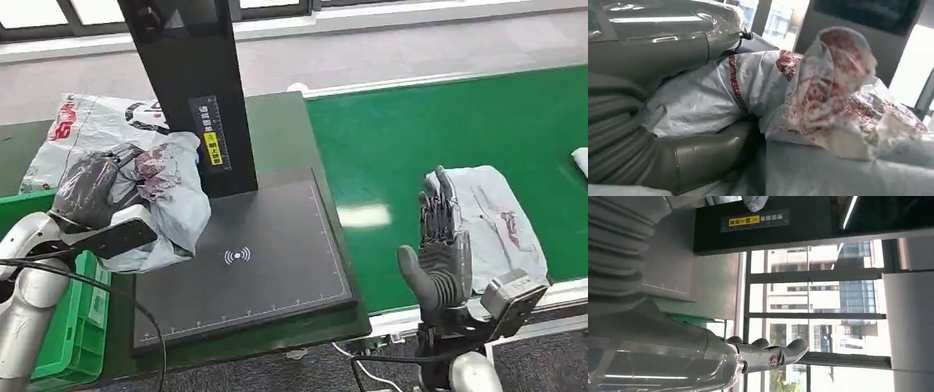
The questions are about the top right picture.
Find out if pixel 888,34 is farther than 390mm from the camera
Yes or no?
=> no
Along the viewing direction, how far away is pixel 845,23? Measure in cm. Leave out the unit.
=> 24.3
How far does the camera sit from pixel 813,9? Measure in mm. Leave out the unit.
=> 243
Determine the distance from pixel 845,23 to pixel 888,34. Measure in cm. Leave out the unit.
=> 6.2
